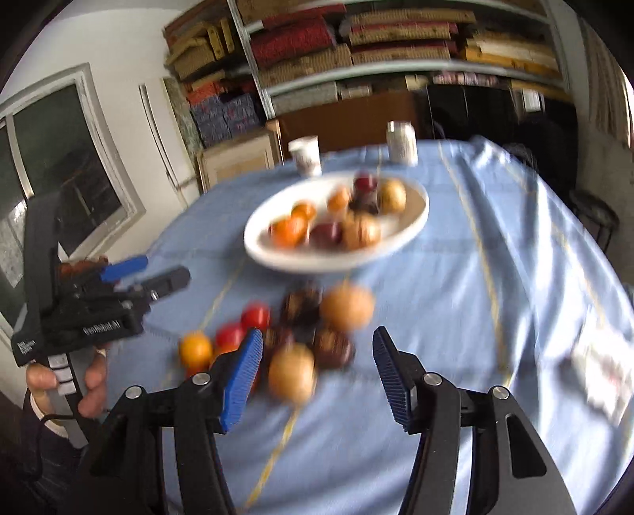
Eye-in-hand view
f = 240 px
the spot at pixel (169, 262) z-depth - 418 millimeters
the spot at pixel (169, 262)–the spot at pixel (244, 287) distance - 236 millimeters
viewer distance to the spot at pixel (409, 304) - 219 millimeters
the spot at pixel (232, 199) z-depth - 581 millimeters
